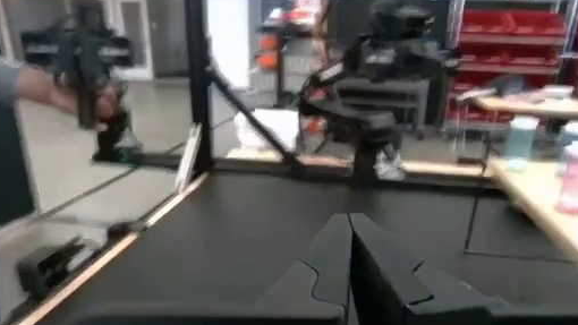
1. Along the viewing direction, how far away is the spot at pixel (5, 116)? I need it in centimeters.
218cm
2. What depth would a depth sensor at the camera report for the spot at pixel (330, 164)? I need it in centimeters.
84cm
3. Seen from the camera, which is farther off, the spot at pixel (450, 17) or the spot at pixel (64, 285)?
the spot at pixel (450, 17)
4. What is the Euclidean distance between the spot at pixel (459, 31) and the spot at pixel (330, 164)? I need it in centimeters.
400cm
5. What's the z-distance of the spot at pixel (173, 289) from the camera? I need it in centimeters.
45cm
